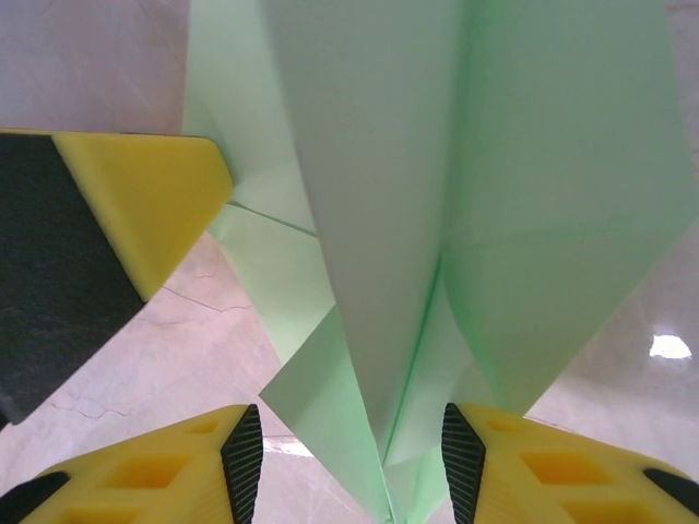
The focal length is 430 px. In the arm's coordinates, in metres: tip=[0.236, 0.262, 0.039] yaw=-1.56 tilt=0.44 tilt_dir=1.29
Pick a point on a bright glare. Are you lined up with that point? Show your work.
Bright glare: pixel (668, 346)
Where the gripper would land: (390, 363)
Error right in the image ≈ 0.060 m
Error up in the image ≈ 0.017 m
Image right, in the arm's axes = (cos(yaw), sin(yaw)) = (cos(-1.56), sin(-1.56)) = (0.011, -1.000)
Image up, in the arm's axes = (-sin(yaw), cos(yaw)) = (1.000, 0.011)
Move = error right × image right + error up × image up = 0.060 × (0.011, -1.000) + 0.017 × (1.000, 0.011) = (0.018, -0.060) m
Target = tip + move = (0.236, 0.262) + (0.018, -0.060) = (0.254, 0.202) m
Length of the move = √(0.018² + (-0.060)²) = 0.063 m
Lined up (within 0.02 m)? 0.063 ≥ 0.02, so no
